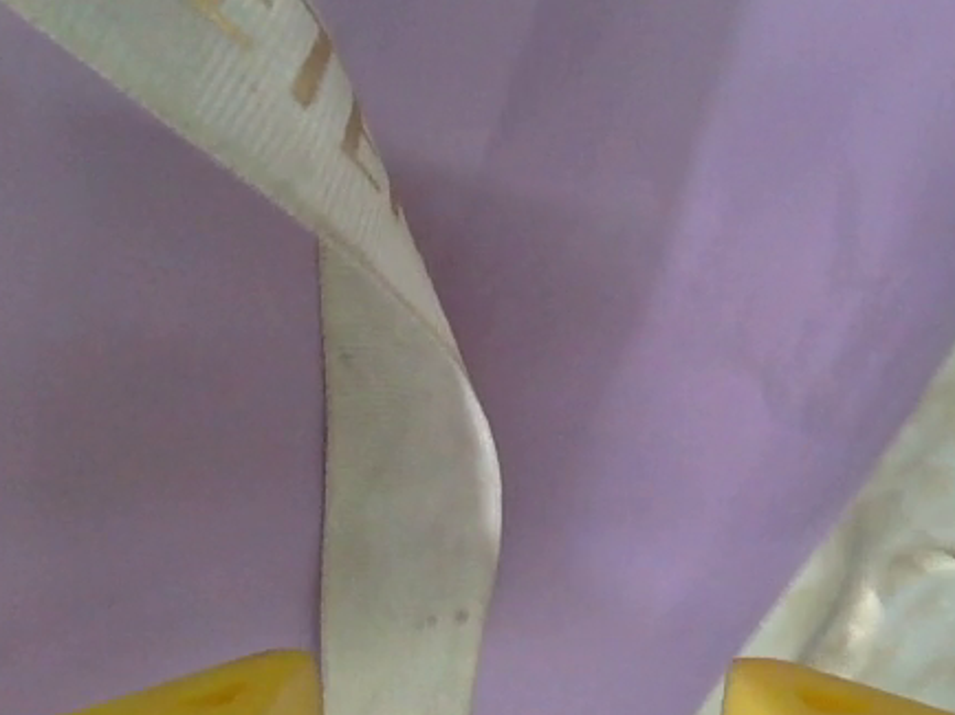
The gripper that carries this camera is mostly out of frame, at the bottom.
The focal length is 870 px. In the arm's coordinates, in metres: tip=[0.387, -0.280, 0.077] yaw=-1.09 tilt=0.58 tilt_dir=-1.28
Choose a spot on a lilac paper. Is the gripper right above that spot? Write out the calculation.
Lilac paper: pixel (751, 177)
Going straight down, the gripper lands at: (341, 456)
Error right in the picture ≈ 0.081 m
Error up in the picture ≈ 0.029 m
Picture right, in the arm's axes = (cos(yaw), sin(yaw)) = (cos(-1.09), sin(-1.09)) = (0.462, -0.887)
Picture up, in the arm's axes = (-sin(yaw), cos(yaw)) = (0.887, 0.462)
Move = error right × picture right + error up × picture up = 0.081 × (0.462, -0.887) + 0.029 × (0.887, 0.462) = (0.063, -0.058) m
Goal = tip + move = (0.387, -0.280) + (0.063, -0.058) = (0.450, -0.338) m
Length of the move = √(0.063² + (-0.058)²) = 0.086 m
Lined up (within 0.02 m)? 0.086 ≥ 0.02, so no
